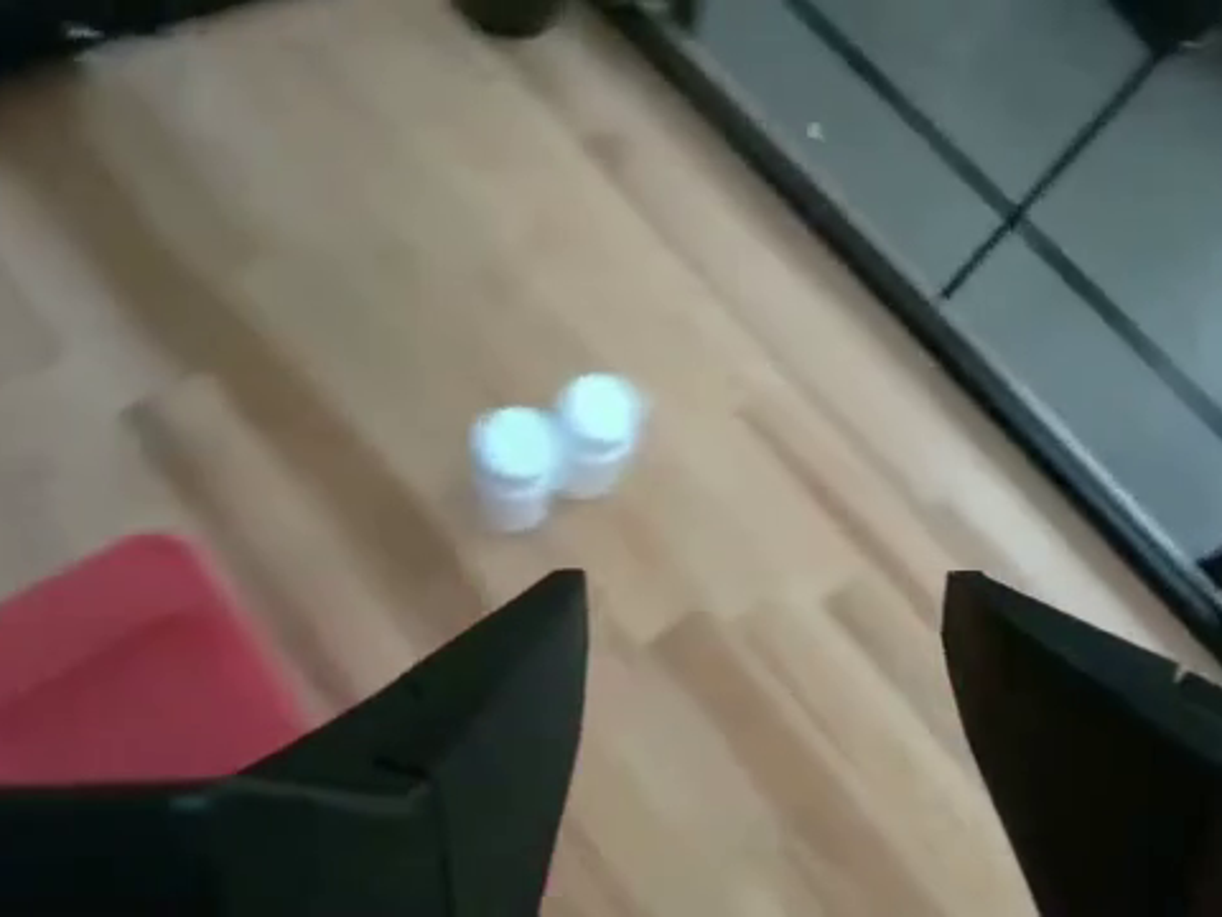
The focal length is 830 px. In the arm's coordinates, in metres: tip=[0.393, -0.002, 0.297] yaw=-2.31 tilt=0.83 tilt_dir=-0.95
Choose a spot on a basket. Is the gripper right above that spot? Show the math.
Basket: at (59, 689)
Where the gripper would land: (570, 783)
Offset right in the image ≈ -0.217 m
Offset up in the image ≈ 0.031 m
Image right, in the arm's axes = (cos(yaw), sin(yaw)) = (cos(-2.31), sin(-2.31)) = (-0.674, -0.739)
Image up, in the arm's axes = (-sin(yaw), cos(yaw)) = (0.739, -0.674)
Move = offset right * image right + offset up * image up = -0.217 * (-0.674, -0.739) + 0.031 * (0.739, -0.674) = (0.169, 0.139) m
Goal = tip + move = (0.393, -0.002) + (0.169, 0.139) = (0.562, 0.137) m
Length of the move = sqrt(0.169^2 + 0.139^2) = 0.219 m
Lined up (within 0.02 m)? 0.219 >= 0.02, so no
